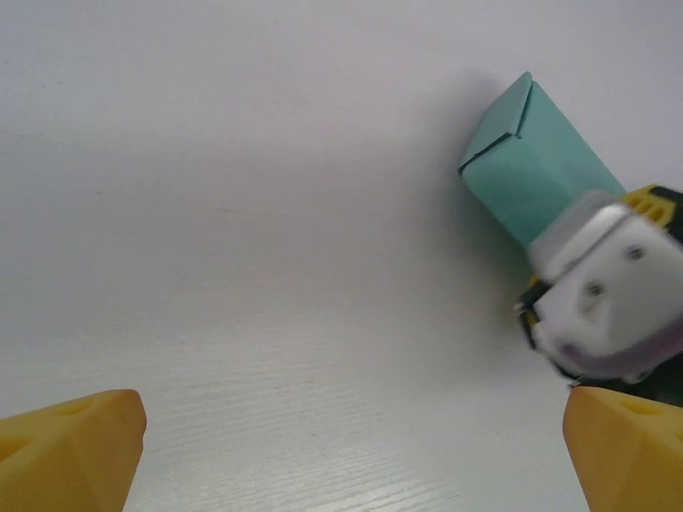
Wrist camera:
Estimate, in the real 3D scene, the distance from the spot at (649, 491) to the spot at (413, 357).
7.5 inches

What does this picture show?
It shows a wrist-camera view of a pale surface with a teal box, a blurry white, black and yellow device, and yellow gripper fingers at the lower corners.

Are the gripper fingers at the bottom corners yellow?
Yes, they are yellow.

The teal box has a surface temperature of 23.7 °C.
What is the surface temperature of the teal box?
The surface temperature of the teal box is 23.7 °C.

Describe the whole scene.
A teal box lies on a plain, pale surface toward the upper right. Next to it is a blurry white, black and yellow device that looks like part of another robot or gripper. Two yellow gripper fingers show at the lower left and lower right corners.

